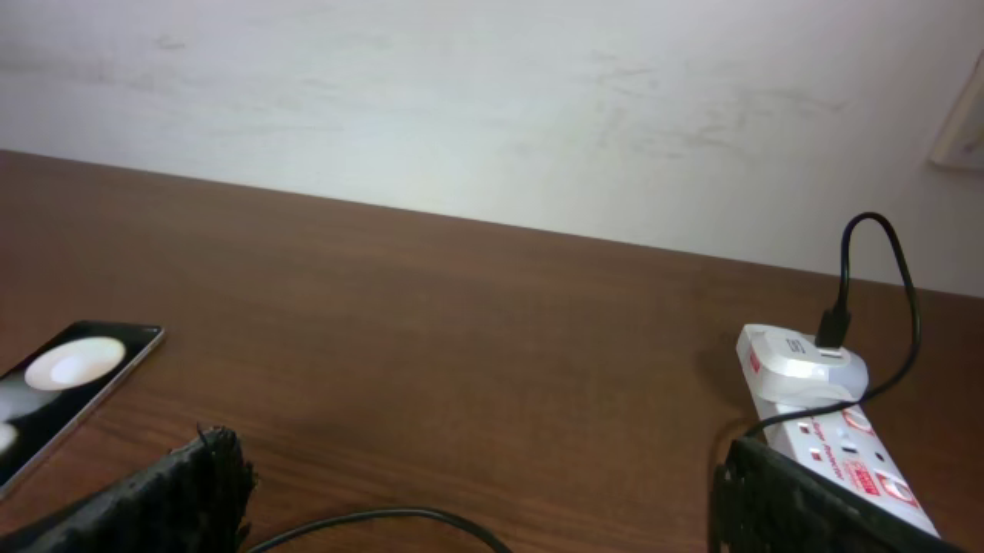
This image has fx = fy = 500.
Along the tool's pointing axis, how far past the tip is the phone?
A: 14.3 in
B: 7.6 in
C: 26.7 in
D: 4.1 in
B
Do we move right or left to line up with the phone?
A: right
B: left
B
